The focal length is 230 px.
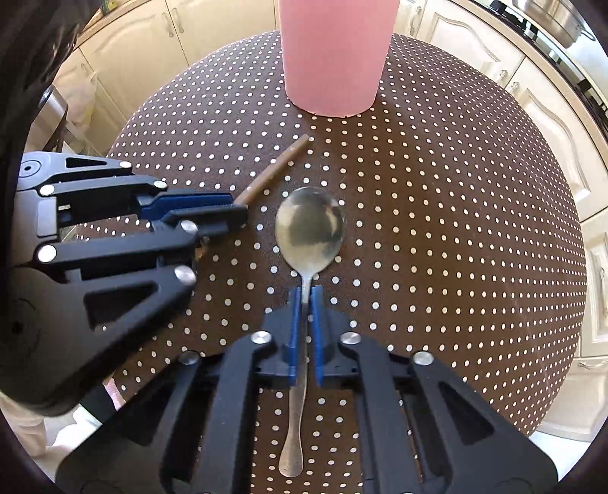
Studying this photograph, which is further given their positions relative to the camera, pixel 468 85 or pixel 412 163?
pixel 468 85

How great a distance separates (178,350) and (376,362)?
133 millimetres

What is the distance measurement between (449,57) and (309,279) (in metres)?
0.398

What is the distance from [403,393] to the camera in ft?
0.209

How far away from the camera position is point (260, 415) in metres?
0.117

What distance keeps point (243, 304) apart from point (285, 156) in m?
0.109

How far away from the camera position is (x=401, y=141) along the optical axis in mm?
178

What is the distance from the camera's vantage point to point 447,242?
0.153 metres

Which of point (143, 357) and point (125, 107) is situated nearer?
point (143, 357)

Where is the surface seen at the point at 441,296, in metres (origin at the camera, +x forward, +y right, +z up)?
(0.141, 0.095, -0.043)

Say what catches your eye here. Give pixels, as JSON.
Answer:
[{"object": "gas hob", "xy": [592, 95]}, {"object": "steel pot", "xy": [550, 15]}]

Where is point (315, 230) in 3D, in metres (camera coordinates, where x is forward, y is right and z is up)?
(0.143, 0.006, 0.002)

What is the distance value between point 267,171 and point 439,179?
5.44 inches

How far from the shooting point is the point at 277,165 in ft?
0.547

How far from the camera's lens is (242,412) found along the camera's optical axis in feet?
0.151

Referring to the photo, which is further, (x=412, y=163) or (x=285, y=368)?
(x=412, y=163)

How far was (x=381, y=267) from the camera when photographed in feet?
0.484

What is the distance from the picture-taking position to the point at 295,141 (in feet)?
0.573
